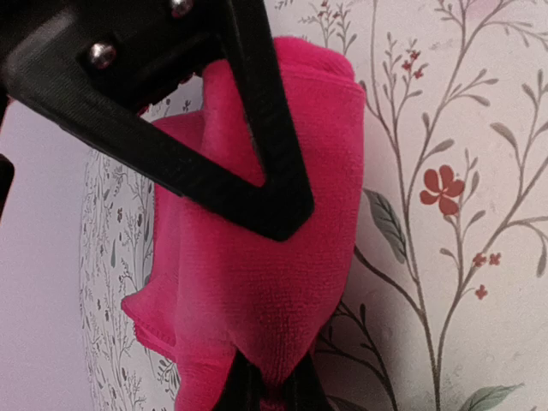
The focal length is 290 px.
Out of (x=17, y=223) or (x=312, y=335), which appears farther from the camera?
(x=17, y=223)

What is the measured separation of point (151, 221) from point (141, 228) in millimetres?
22

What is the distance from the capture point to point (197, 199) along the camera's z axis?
0.209 ft

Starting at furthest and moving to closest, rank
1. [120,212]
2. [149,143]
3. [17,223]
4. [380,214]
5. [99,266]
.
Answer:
[17,223], [99,266], [120,212], [380,214], [149,143]

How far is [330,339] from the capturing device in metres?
0.10

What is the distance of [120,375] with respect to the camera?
10.07 inches

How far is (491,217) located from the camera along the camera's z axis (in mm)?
69

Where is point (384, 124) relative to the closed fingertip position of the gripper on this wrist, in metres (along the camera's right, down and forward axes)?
(0.040, -0.079, 0.003)

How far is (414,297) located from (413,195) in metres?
0.03

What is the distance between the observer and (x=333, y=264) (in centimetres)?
7.5

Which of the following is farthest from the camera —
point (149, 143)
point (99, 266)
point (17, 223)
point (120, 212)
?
point (17, 223)

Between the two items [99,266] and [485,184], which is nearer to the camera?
[485,184]

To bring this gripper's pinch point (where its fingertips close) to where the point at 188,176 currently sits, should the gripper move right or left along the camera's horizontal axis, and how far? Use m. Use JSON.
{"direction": "left", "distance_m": 0.018}

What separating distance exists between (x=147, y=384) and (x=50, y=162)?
0.40 metres

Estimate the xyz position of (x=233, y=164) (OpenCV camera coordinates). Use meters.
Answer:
(-0.009, -0.009, 0.071)

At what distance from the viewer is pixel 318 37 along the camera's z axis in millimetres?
122

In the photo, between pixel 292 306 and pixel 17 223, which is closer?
pixel 292 306

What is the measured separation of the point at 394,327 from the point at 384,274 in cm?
1.9

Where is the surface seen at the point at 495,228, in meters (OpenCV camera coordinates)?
(0.065, 0.008, 0.068)

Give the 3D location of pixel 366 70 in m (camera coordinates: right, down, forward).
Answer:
(0.037, -0.052, 0.104)

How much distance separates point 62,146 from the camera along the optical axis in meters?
0.42

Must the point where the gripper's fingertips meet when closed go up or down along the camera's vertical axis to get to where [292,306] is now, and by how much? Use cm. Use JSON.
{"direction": "up", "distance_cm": 2.6}

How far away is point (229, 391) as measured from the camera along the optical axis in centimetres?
6.1

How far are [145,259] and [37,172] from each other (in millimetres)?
347

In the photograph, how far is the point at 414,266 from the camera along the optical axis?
0.08 meters

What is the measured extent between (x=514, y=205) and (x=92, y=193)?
18.47 inches

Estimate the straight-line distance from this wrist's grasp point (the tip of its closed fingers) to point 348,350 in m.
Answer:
0.03
